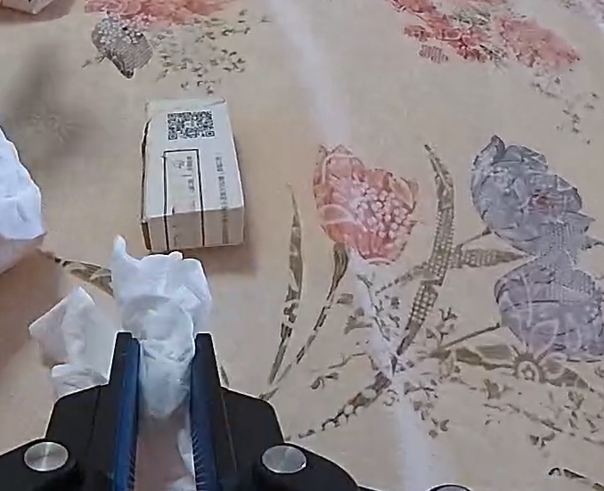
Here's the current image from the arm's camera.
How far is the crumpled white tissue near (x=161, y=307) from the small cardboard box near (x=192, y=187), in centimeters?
6.3 centimeters
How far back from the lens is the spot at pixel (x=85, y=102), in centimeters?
21.7 centimeters
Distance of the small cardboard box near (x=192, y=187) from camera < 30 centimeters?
yes
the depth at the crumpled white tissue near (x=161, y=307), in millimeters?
117 millimeters
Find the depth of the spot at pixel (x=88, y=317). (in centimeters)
12.2 centimeters
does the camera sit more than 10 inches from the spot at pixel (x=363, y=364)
no
